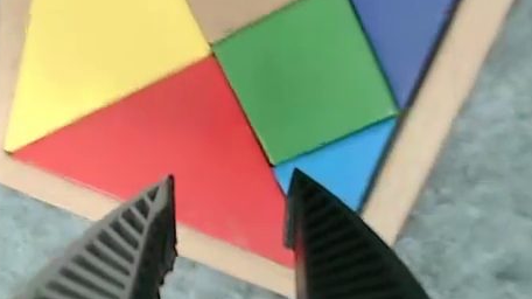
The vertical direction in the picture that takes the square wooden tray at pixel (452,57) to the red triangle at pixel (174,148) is down.
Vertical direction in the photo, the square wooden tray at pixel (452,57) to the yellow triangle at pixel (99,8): up.
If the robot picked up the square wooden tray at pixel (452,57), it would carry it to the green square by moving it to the left in the frame.
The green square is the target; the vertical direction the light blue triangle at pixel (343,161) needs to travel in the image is up.
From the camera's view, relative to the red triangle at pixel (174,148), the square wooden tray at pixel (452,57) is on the right.
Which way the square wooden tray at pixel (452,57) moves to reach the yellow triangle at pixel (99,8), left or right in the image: left.
